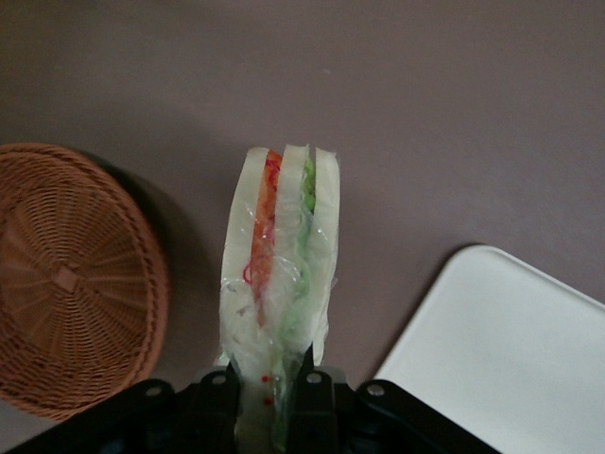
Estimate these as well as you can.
(1) Range to the raised sandwich seen at (283, 254) (inches)? Number only.
Solution: 6.4
(2) Range to the surface at (30, 54) (inches)? Number only.
Solution: 16.0
(3) Range to the surface at (517, 244) (inches)? Number only.
Solution: 12.8
(4) Range to the surface at (512, 434) (inches)? Number only.
Solution: 13.5
